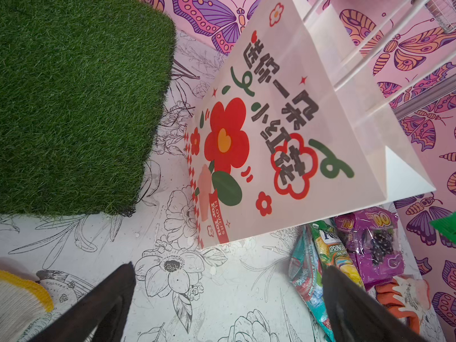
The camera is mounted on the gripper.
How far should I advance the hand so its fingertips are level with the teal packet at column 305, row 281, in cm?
15.5 centimeters.
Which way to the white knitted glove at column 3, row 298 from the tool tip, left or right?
Left.
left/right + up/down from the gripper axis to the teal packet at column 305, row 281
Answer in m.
Right by 0.136 meters, down by 0.234 meters.
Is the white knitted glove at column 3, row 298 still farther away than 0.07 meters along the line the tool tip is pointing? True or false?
False.
